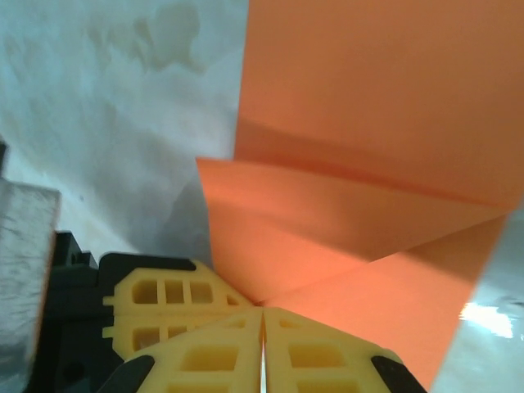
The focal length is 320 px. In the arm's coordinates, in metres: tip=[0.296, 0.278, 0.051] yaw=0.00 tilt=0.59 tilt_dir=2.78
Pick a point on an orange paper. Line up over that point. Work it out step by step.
Orange paper: pixel (359, 204)
Where the gripper would land: (317, 268)
Gap right in the picture ~ 0.015 m
Gap up in the picture ~ 0.028 m
Picture right, in the arm's axes = (cos(yaw), sin(yaw)) = (cos(0.00), sin(0.00)) = (1.000, 0.000)
Picture up, in the arm's axes = (-sin(yaw), cos(yaw)) = (0.000, 1.000)
Move = gap right * picture right + gap up * picture up = 0.015 * (1.000, 0.000) + 0.028 * (0.000, 1.000) = (0.015, 0.028) m
New position = tip + move = (0.296, 0.278) + (0.015, 0.028) = (0.311, 0.306) m
Length of the move = sqrt(0.015**2 + 0.028**2) = 0.032 m
Lined up already (within 0.02 m)? 0.032 >= 0.02, so no
